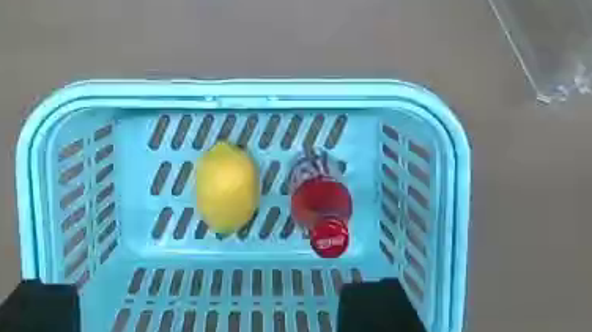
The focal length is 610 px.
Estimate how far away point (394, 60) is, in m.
0.59
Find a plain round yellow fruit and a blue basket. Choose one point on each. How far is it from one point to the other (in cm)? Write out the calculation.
Plain round yellow fruit: pixel (227, 189), depth ≈ 55.4 cm
Blue basket: pixel (192, 310), depth ≈ 53.2 cm
Offset across the image ≈ 10.7 cm
Depth offset = 55.4 - 53.2 = 2.2 cm
Straight-line distance = √(offset across the image² + depth offset²) = √(10.7² + 2.2²) = 10.9 cm
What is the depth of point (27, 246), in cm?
43.7
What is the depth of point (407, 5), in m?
0.59
